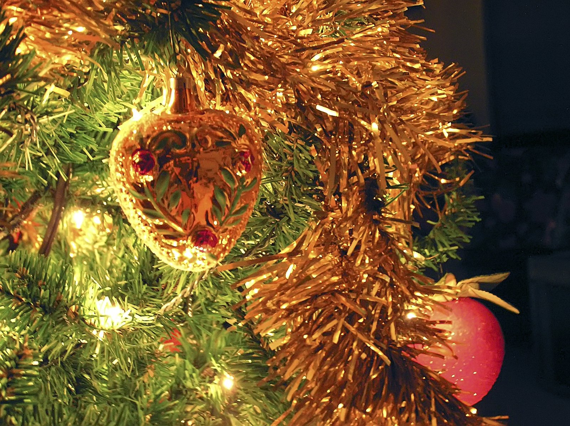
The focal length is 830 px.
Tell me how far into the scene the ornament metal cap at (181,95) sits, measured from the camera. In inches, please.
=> 12.7 in
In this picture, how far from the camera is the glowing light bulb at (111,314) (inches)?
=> 14.7 in
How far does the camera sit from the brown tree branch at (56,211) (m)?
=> 0.379 m
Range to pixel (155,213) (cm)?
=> 31.5 cm
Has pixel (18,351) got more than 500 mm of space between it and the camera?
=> no
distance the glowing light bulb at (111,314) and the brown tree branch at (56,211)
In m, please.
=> 0.054 m
